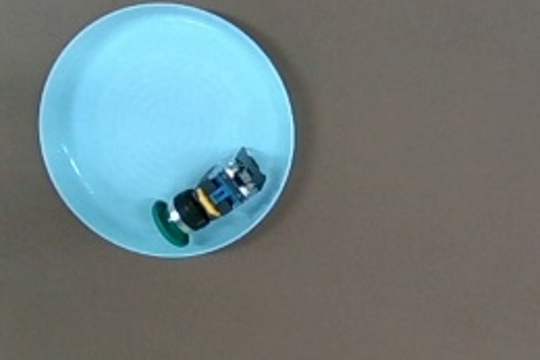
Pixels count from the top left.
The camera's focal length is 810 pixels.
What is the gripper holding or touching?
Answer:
No gripper is visible in the photo, and nothing is seen being held.
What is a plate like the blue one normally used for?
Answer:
Serving food
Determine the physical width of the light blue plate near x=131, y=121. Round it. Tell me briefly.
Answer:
The light blue plate near x=131, y=121: about 7 inches.
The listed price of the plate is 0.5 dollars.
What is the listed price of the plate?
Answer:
The listed price of the plate is 0.5 dollars.
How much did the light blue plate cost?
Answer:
I can't tell the plate's cost from the photo.
